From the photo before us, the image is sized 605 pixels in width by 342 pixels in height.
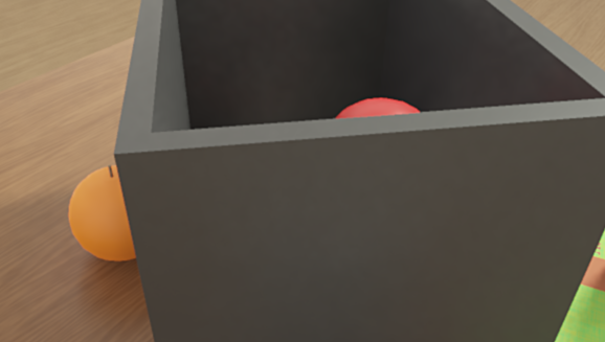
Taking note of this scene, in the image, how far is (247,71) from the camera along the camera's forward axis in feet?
1.639

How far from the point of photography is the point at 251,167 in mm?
208

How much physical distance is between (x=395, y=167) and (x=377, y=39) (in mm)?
307

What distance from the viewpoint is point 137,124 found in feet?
0.691

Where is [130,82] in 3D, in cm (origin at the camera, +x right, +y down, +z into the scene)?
(-7.3, -3.8, 23.9)

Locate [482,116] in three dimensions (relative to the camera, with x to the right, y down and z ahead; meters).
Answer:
(0.066, -0.020, 0.219)

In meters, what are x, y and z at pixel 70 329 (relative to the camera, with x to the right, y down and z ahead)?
(-0.168, 0.115, 0.403)

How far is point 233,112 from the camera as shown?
1.708 feet

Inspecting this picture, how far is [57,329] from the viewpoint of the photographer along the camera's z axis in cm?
40.2

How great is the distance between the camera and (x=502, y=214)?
0.242 m

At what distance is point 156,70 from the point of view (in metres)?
0.248

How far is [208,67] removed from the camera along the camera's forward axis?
1.611ft

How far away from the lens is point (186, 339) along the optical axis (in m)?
0.257
